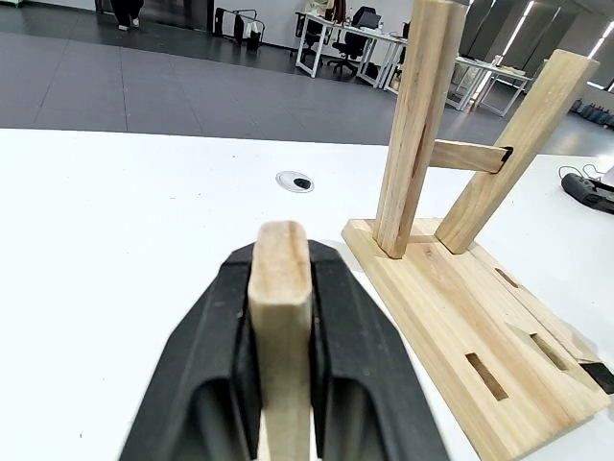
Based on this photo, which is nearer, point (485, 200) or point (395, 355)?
point (395, 355)

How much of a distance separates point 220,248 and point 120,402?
156mm

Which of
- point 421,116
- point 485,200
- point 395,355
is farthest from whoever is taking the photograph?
point 485,200

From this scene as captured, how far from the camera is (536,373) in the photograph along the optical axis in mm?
243

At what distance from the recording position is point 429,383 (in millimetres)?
237

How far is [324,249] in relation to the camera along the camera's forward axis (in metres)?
0.084

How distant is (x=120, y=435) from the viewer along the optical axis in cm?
16.6

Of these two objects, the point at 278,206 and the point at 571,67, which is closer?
the point at 571,67

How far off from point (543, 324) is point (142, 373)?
0.367 m

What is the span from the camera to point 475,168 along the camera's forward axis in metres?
0.287

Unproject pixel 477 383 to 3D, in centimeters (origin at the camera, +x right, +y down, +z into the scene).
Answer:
(13.2, 10.8, 22.2)

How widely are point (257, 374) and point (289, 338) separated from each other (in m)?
0.012

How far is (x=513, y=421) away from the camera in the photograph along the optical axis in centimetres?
20.5

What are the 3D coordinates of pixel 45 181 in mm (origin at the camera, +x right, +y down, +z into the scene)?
(-278, -64, 313)

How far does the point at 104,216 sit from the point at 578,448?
46.3cm

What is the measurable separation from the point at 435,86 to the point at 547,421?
10.23 inches

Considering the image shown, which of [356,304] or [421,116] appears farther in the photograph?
[421,116]

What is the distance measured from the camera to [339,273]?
0.074 meters

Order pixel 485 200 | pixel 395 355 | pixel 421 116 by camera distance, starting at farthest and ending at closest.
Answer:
1. pixel 485 200
2. pixel 421 116
3. pixel 395 355

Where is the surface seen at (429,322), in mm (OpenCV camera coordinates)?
(113, 73, 261)

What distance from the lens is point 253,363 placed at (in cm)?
6.4

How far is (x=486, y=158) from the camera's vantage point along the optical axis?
0.286 meters
